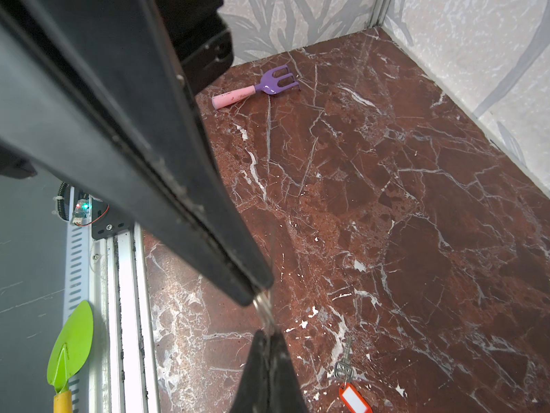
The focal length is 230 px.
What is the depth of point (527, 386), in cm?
30.5
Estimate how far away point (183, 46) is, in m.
0.088
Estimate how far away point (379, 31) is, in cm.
65.0
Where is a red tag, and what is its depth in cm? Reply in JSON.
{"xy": [348, 393], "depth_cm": 30.7}
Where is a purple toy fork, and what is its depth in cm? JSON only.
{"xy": [268, 84], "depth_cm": 54.6}
